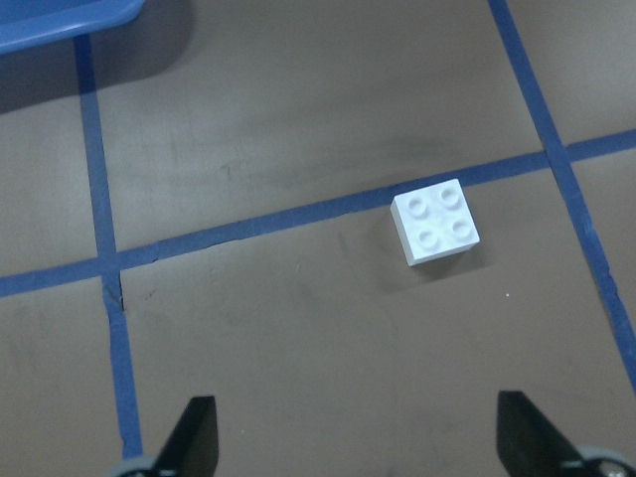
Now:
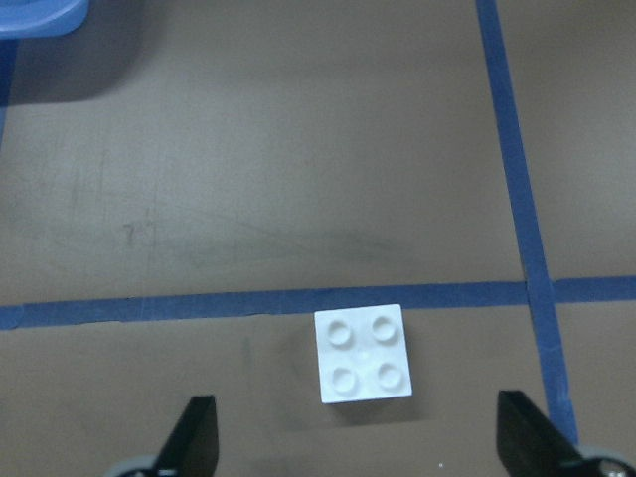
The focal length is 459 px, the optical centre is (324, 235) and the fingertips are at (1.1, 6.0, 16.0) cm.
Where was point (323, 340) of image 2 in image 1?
[406, 215]
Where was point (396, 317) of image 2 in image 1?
[457, 188]
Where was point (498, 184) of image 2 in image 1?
[510, 80]
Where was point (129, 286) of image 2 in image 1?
[238, 212]
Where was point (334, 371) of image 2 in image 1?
[420, 234]
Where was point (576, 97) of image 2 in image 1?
[559, 2]
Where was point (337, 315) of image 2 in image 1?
[413, 194]
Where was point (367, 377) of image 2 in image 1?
[444, 234]
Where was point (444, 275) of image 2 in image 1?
[482, 158]
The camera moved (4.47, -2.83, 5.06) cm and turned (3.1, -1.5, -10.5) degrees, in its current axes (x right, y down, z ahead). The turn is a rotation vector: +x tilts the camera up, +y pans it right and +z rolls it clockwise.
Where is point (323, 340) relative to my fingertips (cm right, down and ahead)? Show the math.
In image 1: (406, 215)
Lens distortion: small
Corrected for the turn = (406, 215) rotated by (-3.1, 1.5, 10.5) degrees = (418, 256)
Shift in x = 418 - 323 = 95 px
Pixels from centre = 418 - 324 = 94 px
Depth = (focal length * move right - pixels from centre * move ahead) / shift = (459 * 4.47 - 94 * 5.06) / 95 = (2051.73 - 475.64) / 95 = 1576.09 / 95 = 16.6 cm
Right of the camera = (x - centre x) * depth / focal length = (323 - 324) * 16.6 / 459 = 0.0 cm
Down from the camera = (y - centre y) * depth / focal length = (340 - 235) * 16.6 / 459 = 3.8 cm
Offset = (right, down, depth) - fingertips = (0.0, 3.8, 16.6) - (1.1, 6.0, 16.0) = (-1.1, -2.2, 0.6) cm
Between the fingers? no
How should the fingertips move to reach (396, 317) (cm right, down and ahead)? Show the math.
In image 1: (457, 188)
Lens distortion: small
Corrected for the turn = (457, 188) rotated by (-3.1, 1.5, 10.5) degrees = (474, 239)
Shift in x = 474 - 396 = 78 px
Pixels from centre = 474 - 324 = 150 px
Depth = (focal length * move right - pixels from centre * move ahead) / shift = (459 * 4.47 - 150 * 5.06) / 78 = (2051.73 - 759) / 78 = 1292.73 / 78 = 16.6 cm
Right of the camera = (x - centre x) * depth / focal length = (396 - 324) * 16.6 / 459 = 2.6 cm
Down from the camera = (y - centre y) * depth / focal length = (317 - 235) * 16.6 / 459 = 3.0 cm
Offset = (right, down, depth) - fingertips = (2.6, 3.0, 16.6) - (1.1, 6.0, 16.0) = (1.5, -3.0, 0.6) cm
Between the fingers? no
